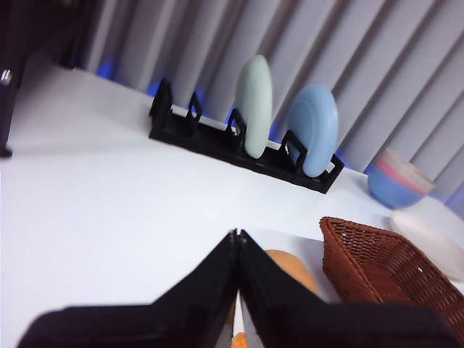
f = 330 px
### How far the fingers are from the basket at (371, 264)? A rough figure will do.
About 445 millimeters

